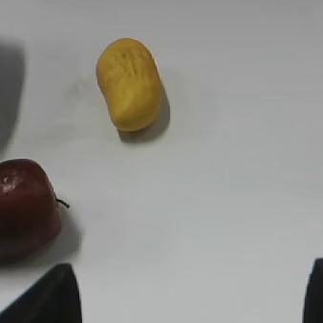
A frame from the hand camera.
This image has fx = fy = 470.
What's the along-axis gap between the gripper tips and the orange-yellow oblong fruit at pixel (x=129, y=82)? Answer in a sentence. The remaining forward travel before the fingers are even with the orange-yellow oblong fruit at pixel (x=129, y=82) is 35.0 cm.
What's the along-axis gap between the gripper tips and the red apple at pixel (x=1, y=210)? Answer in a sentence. The remaining forward travel before the fingers are even with the red apple at pixel (x=1, y=210) is 20.6 cm.
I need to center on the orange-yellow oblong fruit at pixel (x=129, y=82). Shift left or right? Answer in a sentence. The lateral correction needed for the orange-yellow oblong fruit at pixel (x=129, y=82) is to the left.
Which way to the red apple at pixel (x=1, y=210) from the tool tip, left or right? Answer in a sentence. Horizontally, the red apple at pixel (x=1, y=210) is offset from the gripper to the left.
